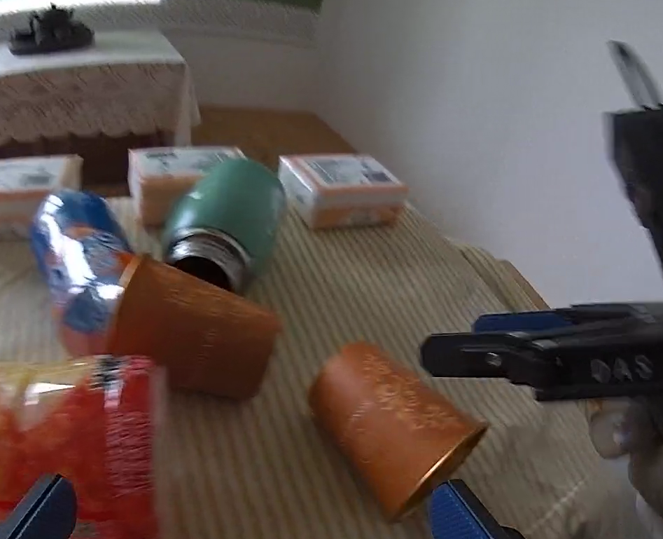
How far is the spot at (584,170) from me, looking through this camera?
32.6 in
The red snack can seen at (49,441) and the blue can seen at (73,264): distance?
5.3 in
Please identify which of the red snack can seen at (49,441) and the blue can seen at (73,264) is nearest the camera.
the red snack can
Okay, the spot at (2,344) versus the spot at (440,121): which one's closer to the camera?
the spot at (2,344)
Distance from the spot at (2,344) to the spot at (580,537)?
17.3 in
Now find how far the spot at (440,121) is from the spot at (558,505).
45.6 in
